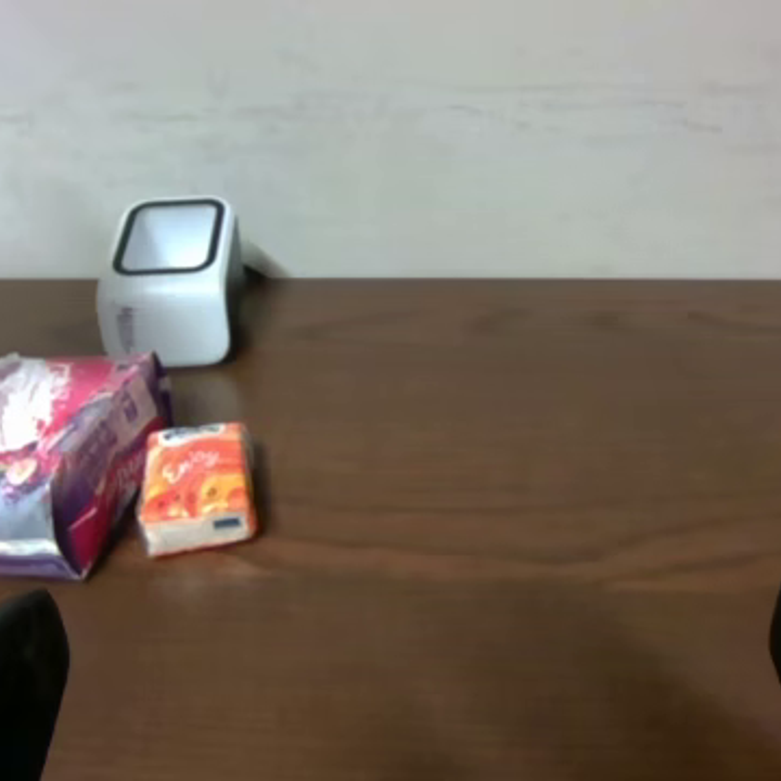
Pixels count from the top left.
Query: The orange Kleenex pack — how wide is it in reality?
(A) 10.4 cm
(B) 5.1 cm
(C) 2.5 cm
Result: B
